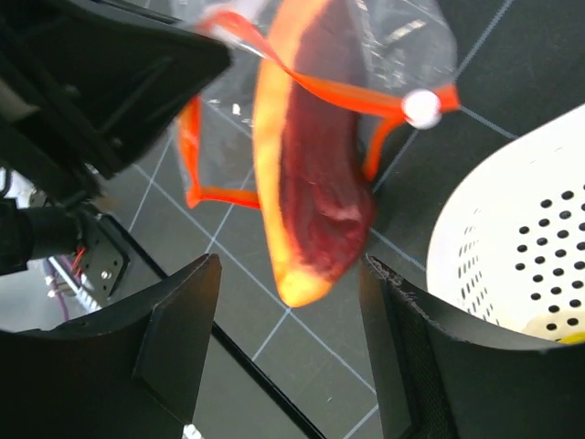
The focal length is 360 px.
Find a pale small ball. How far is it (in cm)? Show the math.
Pixel: (421, 104)
Endpoints: (421, 90), (421, 128)
Span in the image = 128 − 90 = 38 px
Real span ≈ 1.8 cm
Distance from the camera = focal length × real span / span in the image = 360 × 1.8 / 38 = 17.1 cm
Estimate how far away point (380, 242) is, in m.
0.280
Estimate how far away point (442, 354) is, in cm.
6.1
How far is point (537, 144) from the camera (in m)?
0.157
